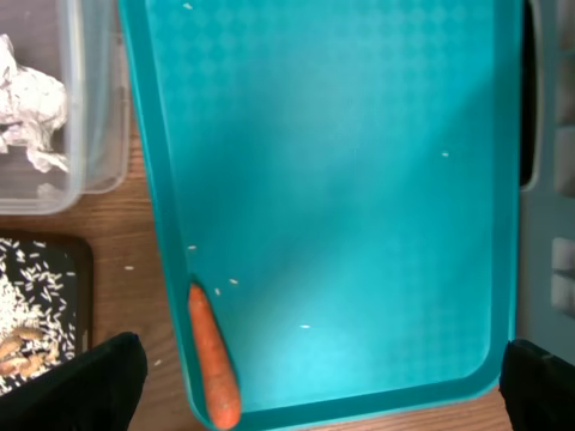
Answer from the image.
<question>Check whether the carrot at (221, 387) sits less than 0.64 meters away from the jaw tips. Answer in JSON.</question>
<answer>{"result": true}</answer>
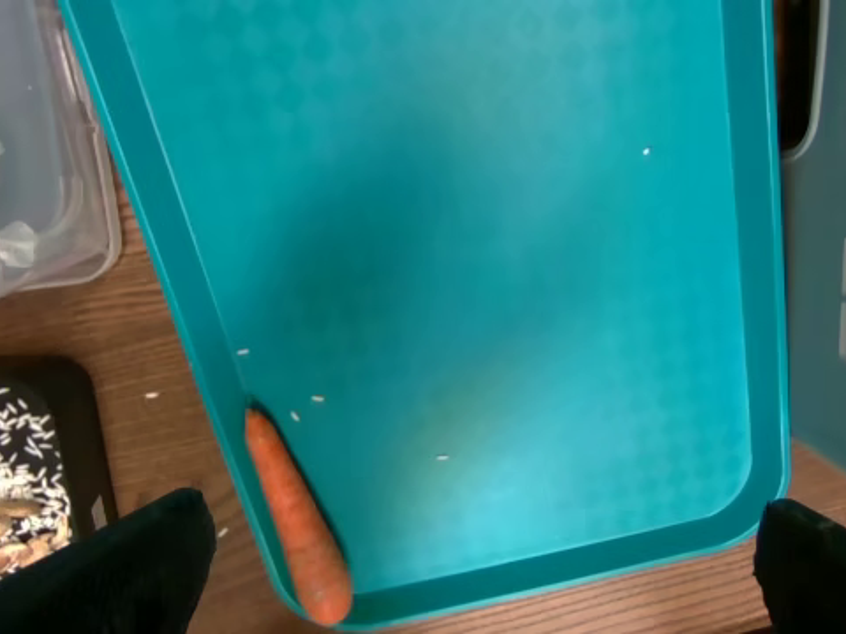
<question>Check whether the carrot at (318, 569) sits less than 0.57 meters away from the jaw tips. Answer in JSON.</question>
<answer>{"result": true}</answer>
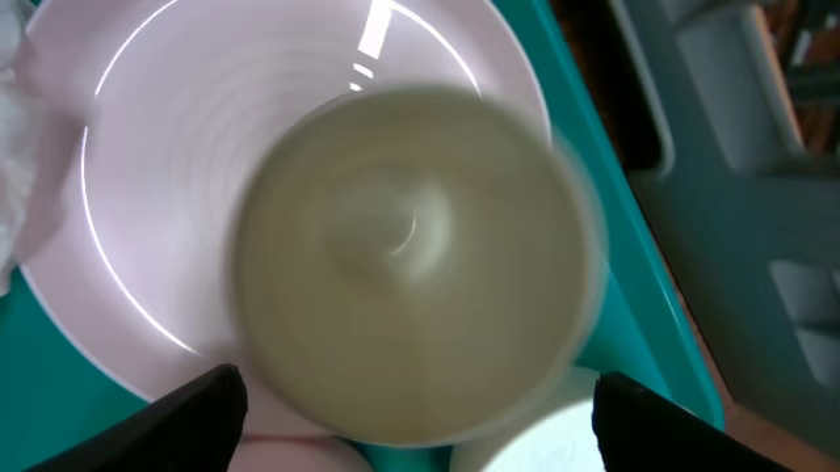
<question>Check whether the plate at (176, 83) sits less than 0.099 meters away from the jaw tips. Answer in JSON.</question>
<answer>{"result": false}</answer>
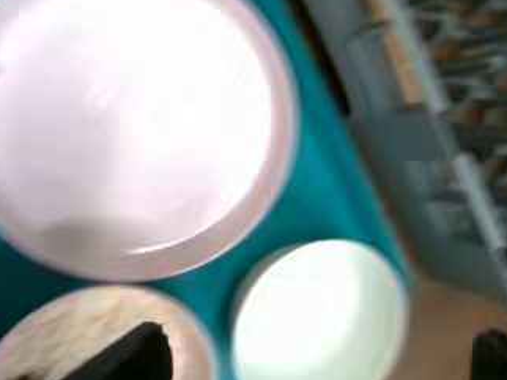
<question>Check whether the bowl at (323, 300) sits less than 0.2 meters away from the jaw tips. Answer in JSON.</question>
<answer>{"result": false}</answer>
